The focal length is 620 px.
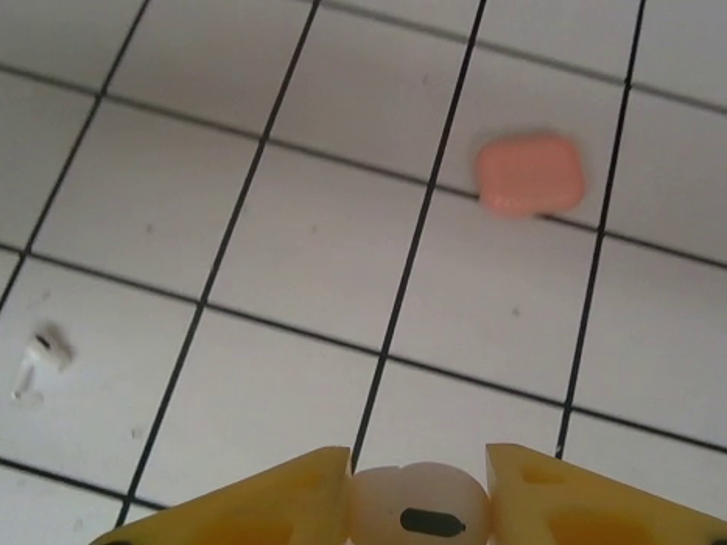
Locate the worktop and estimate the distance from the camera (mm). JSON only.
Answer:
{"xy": [718, 341], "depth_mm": 323}

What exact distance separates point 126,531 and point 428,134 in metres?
0.31

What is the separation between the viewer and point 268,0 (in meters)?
0.38

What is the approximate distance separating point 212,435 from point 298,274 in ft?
0.30

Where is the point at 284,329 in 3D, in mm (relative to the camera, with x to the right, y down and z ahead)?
(-41, 30, 328)

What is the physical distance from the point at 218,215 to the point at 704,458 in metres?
0.29

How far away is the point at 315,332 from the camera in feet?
1.07

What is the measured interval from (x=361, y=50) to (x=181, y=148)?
122 mm

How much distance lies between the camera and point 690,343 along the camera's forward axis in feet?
1.06

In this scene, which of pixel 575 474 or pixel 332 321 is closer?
pixel 575 474

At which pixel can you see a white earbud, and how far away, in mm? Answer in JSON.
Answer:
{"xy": [403, 508], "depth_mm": 84}

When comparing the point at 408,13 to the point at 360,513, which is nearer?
the point at 360,513

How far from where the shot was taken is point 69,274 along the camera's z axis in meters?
0.34

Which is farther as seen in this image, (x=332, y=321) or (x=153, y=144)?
(x=153, y=144)

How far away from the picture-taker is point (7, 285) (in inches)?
13.23

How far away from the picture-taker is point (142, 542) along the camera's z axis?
0.07 m

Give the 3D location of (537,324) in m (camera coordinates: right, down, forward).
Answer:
(0.094, 0.028, 0.327)

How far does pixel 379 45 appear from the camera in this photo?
372 millimetres

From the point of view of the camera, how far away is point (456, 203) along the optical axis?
345 millimetres
